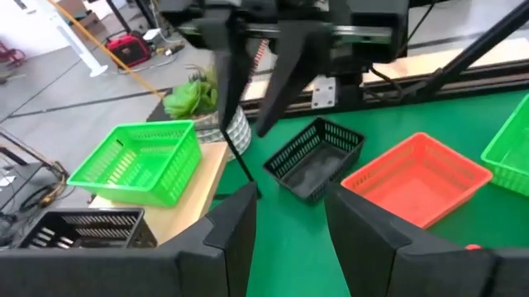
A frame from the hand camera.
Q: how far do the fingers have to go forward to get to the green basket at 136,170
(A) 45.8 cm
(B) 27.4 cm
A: B
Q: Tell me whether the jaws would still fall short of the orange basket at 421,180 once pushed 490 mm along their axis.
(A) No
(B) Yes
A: A
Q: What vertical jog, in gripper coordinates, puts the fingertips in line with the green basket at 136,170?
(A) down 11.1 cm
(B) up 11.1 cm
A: A
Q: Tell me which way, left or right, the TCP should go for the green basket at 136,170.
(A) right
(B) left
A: B
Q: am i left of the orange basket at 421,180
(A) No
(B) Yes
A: B
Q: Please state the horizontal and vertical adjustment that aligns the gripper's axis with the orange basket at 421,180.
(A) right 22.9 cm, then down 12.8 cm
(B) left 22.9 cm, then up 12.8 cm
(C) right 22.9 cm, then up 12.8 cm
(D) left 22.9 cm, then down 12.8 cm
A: A
